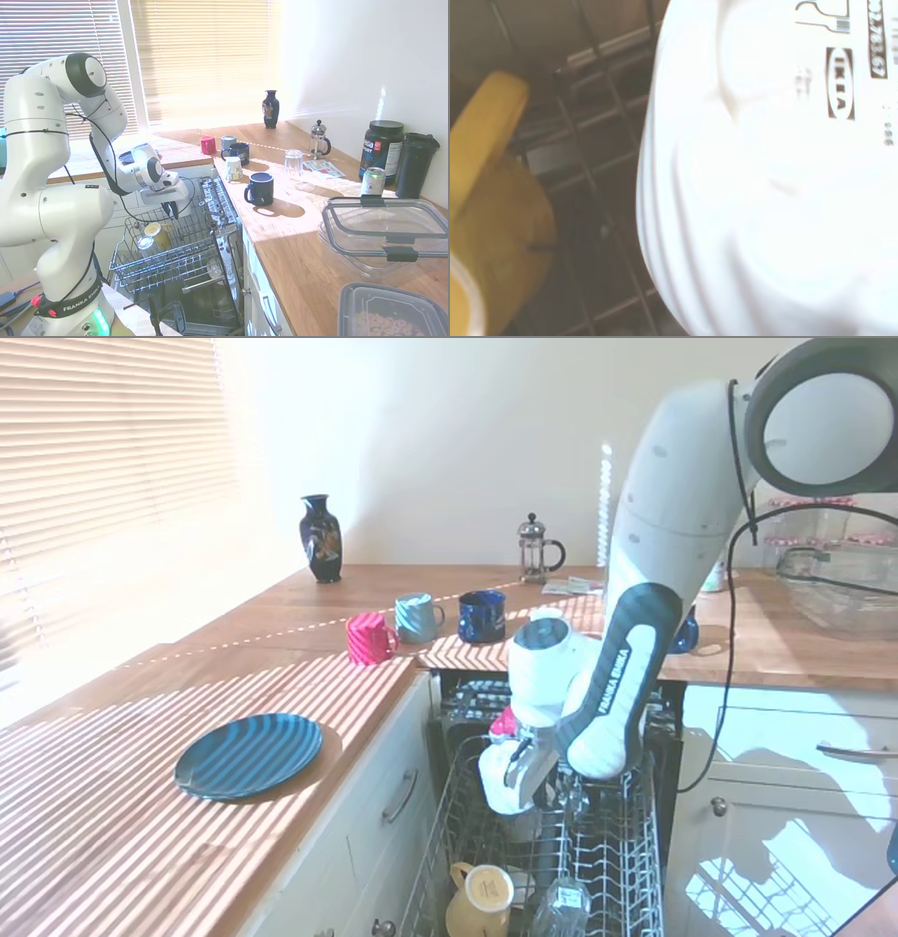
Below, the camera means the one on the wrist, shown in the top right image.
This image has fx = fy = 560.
From the lens, the spot at 477,316 is about twenty-three centimetres away.
From where the picture was taken, the yellow mug at 458,249 is about twenty-three centimetres away.
Looking through the camera, the spot at 625,217 is about thirty-five centimetres away.
Out of the spot at 576,41 and the spot at 461,232, closest to the camera is the spot at 461,232.
From the lens, the spot at 616,283 is about thirty-four centimetres away.
Between the spot at 602,21 and the yellow mug at 458,249, the distance is fourteen centimetres.
The spot at 602,21 has a depth from the camera of thirty centimetres.
